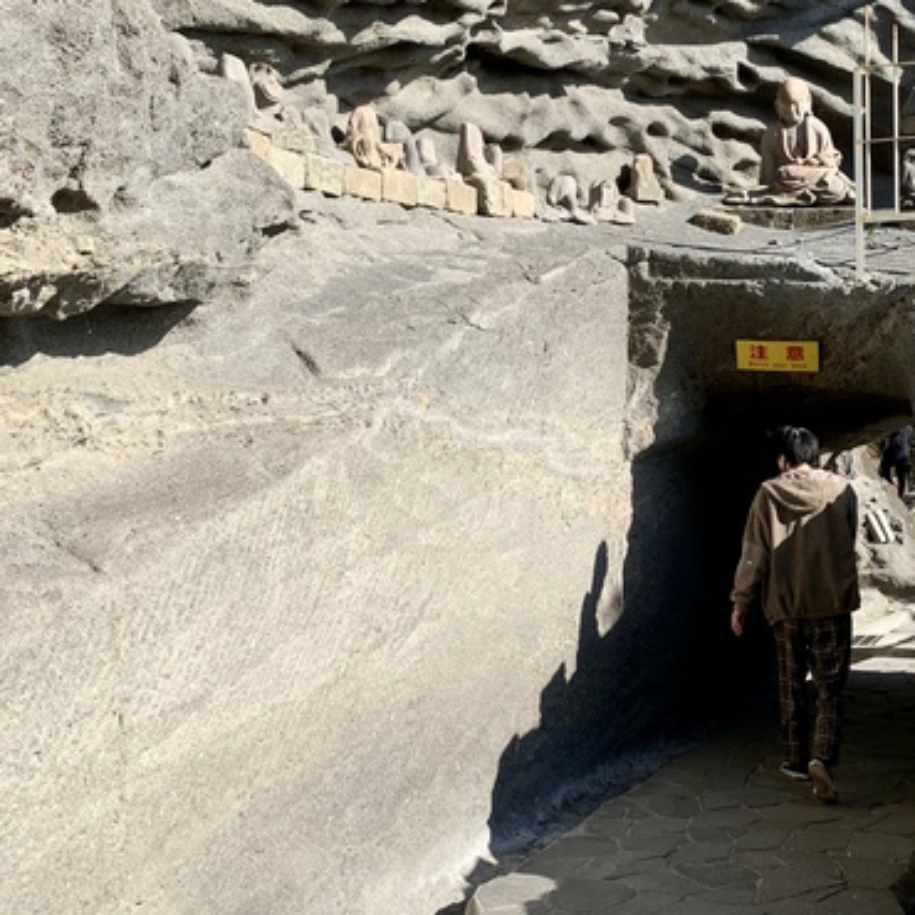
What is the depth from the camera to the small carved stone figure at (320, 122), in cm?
821.1
